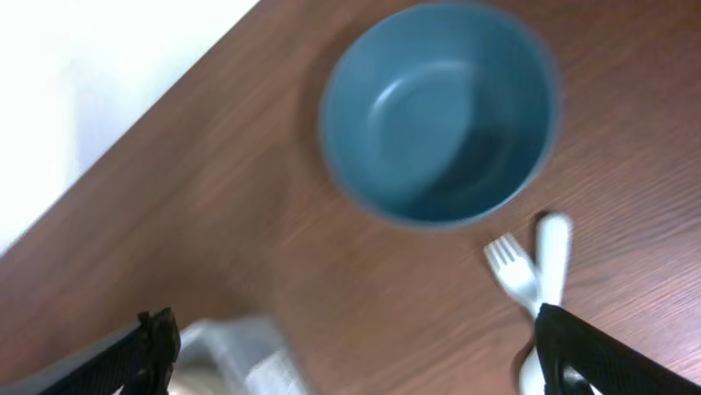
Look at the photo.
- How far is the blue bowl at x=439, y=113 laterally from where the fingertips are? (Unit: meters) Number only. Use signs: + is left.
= -0.082
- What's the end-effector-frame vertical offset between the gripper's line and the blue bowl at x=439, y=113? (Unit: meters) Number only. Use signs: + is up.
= 0.005
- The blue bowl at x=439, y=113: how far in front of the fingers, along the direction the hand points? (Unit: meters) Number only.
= 0.254
